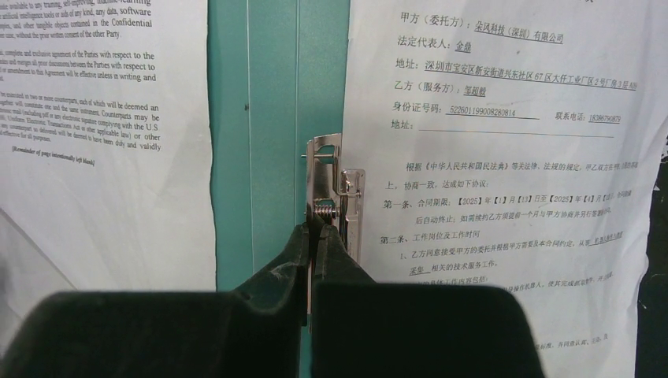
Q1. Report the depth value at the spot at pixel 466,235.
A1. Roughly 18.5 cm from the viewpoint.

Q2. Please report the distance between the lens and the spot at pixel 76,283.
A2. About 20.3 cm.

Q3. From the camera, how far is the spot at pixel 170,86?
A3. Estimated at 16.2 cm.

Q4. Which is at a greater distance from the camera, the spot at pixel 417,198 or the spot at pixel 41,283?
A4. The spot at pixel 41,283, by depth.

